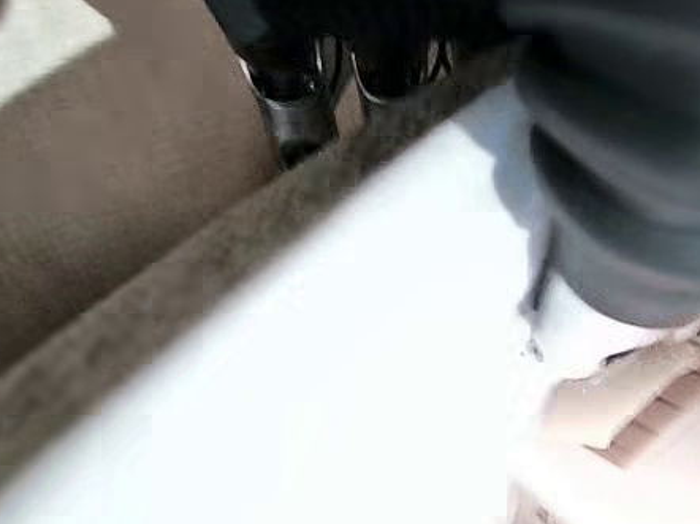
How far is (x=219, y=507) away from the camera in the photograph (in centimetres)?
7.8

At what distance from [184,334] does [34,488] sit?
2.4 cm

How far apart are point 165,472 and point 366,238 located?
0.04m

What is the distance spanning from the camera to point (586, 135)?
69mm

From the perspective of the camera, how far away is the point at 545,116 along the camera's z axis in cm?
7.4

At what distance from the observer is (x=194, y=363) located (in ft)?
0.22

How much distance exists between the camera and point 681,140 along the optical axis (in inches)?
2.42

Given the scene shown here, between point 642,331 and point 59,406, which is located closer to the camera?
point 59,406

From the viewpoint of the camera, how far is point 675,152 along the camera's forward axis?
6.2cm

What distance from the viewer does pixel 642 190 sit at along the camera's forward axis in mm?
69

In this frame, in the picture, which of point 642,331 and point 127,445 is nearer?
point 127,445

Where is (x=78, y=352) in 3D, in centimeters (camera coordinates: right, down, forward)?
(-3.6, 1.3, 7.2)

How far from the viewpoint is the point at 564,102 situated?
7.1 centimetres

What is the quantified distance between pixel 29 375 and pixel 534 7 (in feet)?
0.27

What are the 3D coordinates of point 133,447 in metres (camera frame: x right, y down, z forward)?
(-0.027, 0.024, 0.065)

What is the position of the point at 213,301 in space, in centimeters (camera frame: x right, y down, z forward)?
(-1.8, 0.6, 7.1)

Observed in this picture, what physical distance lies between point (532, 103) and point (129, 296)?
6.6 centimetres

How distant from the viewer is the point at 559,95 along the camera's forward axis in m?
0.07

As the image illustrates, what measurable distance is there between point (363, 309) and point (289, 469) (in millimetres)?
31
